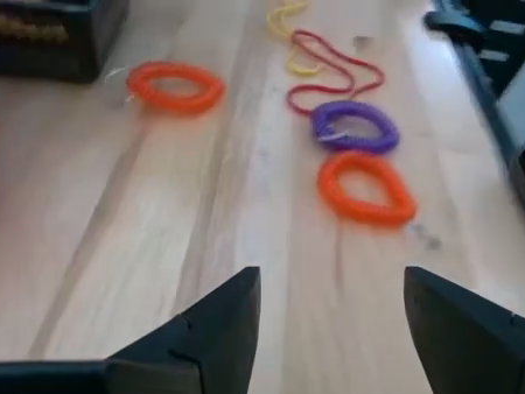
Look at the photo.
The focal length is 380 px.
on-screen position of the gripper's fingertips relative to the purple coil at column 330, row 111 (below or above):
below
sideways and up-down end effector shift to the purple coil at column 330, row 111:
1.2cm to the right, then 3.4cm up
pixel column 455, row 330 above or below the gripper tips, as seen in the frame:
below
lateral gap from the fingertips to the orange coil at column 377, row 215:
3.2cm to the right
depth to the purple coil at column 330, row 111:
24.2cm
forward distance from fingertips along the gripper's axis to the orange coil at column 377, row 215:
8.8cm
